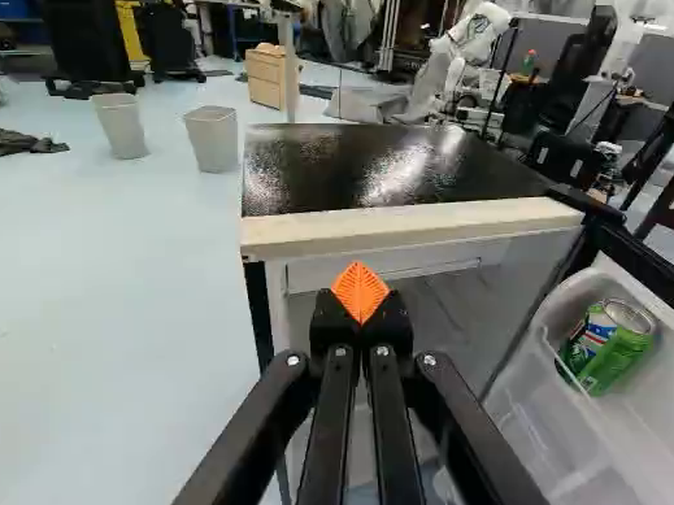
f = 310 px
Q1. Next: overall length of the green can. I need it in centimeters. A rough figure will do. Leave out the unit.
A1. 11

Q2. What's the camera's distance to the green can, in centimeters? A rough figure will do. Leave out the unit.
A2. 33

